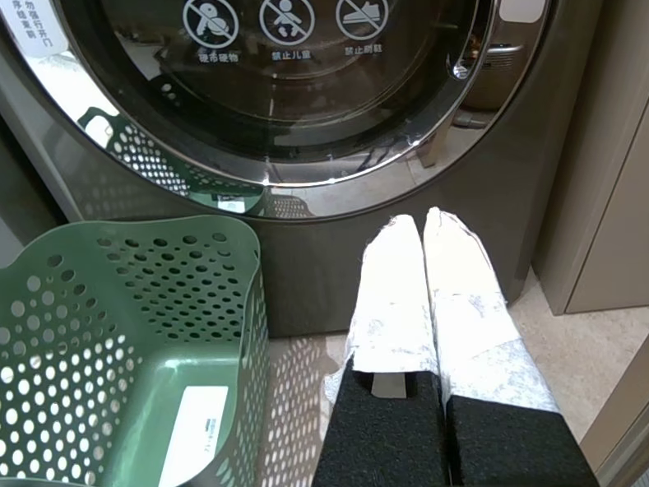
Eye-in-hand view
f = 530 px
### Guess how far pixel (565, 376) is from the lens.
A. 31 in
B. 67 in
A

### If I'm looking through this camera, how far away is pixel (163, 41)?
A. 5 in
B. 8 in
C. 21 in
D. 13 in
C

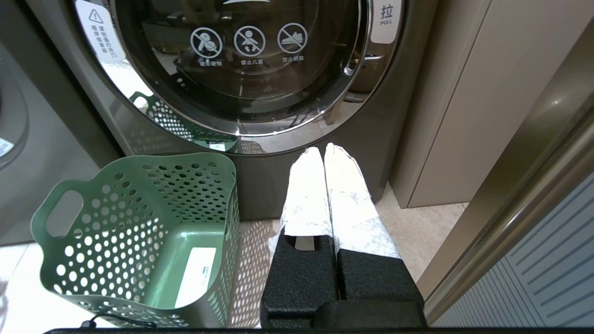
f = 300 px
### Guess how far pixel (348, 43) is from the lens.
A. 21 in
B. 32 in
A

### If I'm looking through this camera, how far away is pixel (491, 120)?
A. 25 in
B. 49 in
A

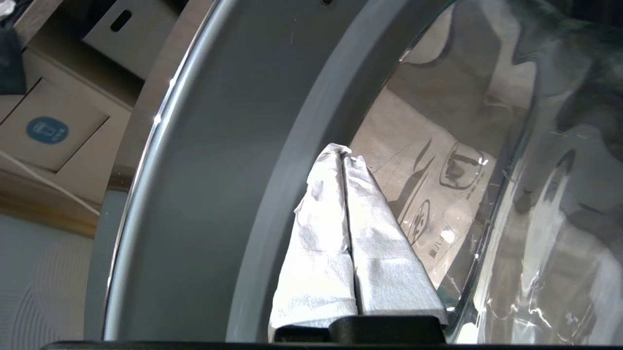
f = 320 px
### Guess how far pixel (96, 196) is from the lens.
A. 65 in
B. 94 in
A

